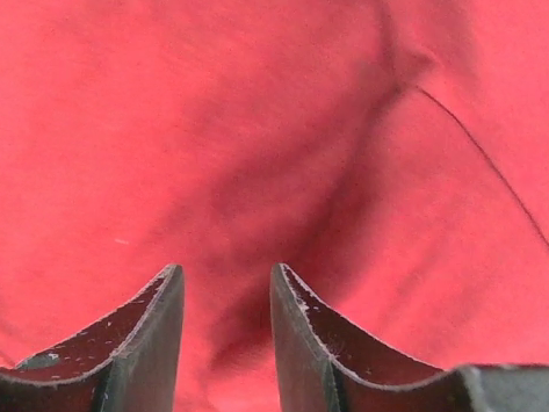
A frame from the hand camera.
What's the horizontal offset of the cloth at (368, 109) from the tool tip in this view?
47mm to the right

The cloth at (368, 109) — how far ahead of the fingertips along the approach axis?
42mm

